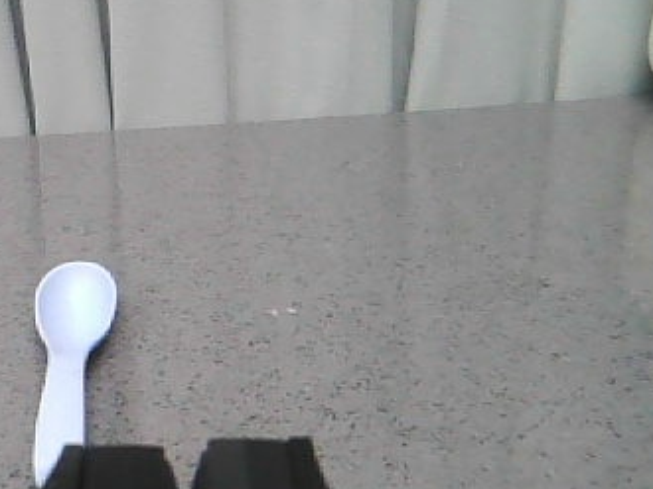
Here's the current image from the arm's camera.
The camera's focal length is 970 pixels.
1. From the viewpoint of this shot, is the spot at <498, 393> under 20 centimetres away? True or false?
False.
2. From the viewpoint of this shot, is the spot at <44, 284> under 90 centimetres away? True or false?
True.
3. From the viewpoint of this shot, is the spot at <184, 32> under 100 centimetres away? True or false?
True.
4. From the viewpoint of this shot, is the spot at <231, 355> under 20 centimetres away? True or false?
False.
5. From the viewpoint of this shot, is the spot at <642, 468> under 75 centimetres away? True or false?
True.
